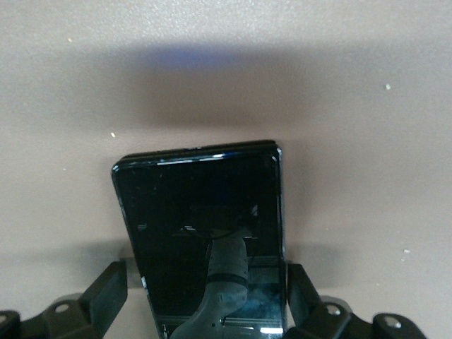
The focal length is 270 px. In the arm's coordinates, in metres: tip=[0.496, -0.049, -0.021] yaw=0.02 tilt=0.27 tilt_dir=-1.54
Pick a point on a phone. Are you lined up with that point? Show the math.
Phone: at (201, 208)
Where the gripper would land: (209, 270)
Gap right in the image ≈ 0.000 m
Gap up in the image ≈ 0.056 m
Image right, in the arm's axes = (cos(yaw), sin(yaw)) = (cos(0.02), sin(0.02)) = (1.000, 0.020)
Image up, in the arm's axes = (-sin(yaw), cos(yaw)) = (-0.020, 1.000)
Move = gap right × image right + gap up × image up = 0.000 × (1.000, 0.020) + 0.056 × (-0.020, 1.000) = (-0.001, 0.056) m
New position = tip + move = (0.496, -0.049) + (-0.001, 0.056) = (0.495, 0.007) m
Length of the move = √((-0.001)² + 0.056²) = 0.056 m
Lined up (within 0.02 m)? 0.056 ≥ 0.02, so no
